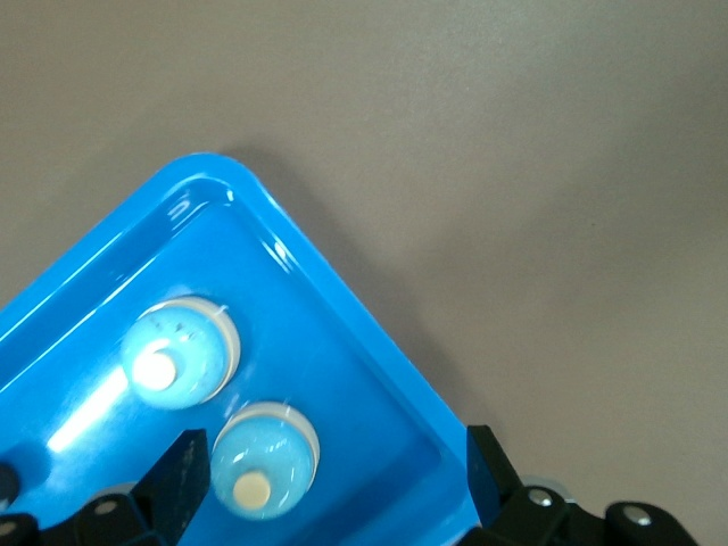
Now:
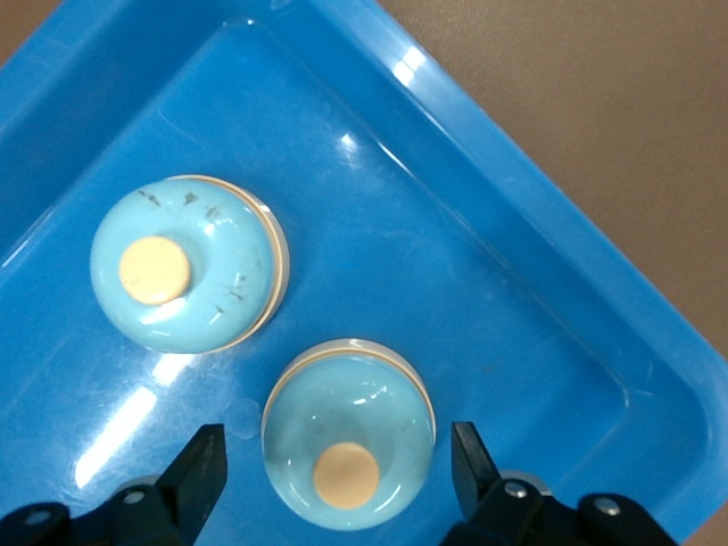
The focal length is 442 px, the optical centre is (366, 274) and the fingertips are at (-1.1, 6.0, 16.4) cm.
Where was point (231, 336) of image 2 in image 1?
[198, 401]
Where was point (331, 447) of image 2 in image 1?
[245, 473]
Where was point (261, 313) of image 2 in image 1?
[216, 388]
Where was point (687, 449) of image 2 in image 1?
[460, 494]
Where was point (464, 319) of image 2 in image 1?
[345, 397]
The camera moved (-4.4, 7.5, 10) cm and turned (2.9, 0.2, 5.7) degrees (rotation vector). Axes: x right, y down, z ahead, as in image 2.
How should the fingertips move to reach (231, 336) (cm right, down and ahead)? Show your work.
In image 1: (198, 401)
Lens distortion: small
With the camera's turn undone = (198, 401) rotated by (-2.9, -0.2, -5.7) degrees = (208, 442)
Shift in y = 442 - 336 = 106 px
Pixels from centre = 442 - 274 = 168 px
Depth = (focal length * move down - pixels from centre * move ahead) / shift = (442 * 7.5 - 168 * 10) / 106 = (3315 - 1680) / 106 = 1635 / 106 = 15.4 cm
Right of the camera = (x - centre x) * depth / focal length = (231 - 366) * 15.4 / 442 = -4.7 cm
Down from the camera = (y - centre y) * depth / focal length = (336 - 274) * 15.4 / 442 = 2.2 cm
Offset = (right, down, depth) - fingertips = (-4.7, 2.2, 15.4) - (-1.1, 6.0, 16.4) = (-3.6, -3.8, -1.0) cm
Between the fingers? no
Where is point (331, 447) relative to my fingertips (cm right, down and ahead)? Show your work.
In image 1: (245, 473)
Lens distortion: small
With the camera's turn undone = (245, 473) rotated by (-2.9, -0.2, -5.7) degrees = (262, 512)
Shift in x = 262 - 331 = -69 px
Pixels from centre = 262 - 366 = -104 px
Depth = (focal length * move right - pixels from centre * move ahead) / shift = (442 * (-4.4) - (-104) * 10) / (-69) = (-1944.8 - (-1040)) / (-69) = -904.8 / (-69) = 13.1 cm
Right of the camera = (x - centre x) * depth / focal length = (331 - 366) * 13.1 / 442 = -1.0 cm
Down from the camera = (y - centre y) * depth / focal length = (447 - 274) * 13.1 / 442 = 5.1 cm
Offset = (right, down, depth) - fingertips = (-1.0, 5.1, 13.1) - (-1.1, 6.0, 16.4) = (0.1, -0.9, -3.3) cm
Between the fingers? maybe
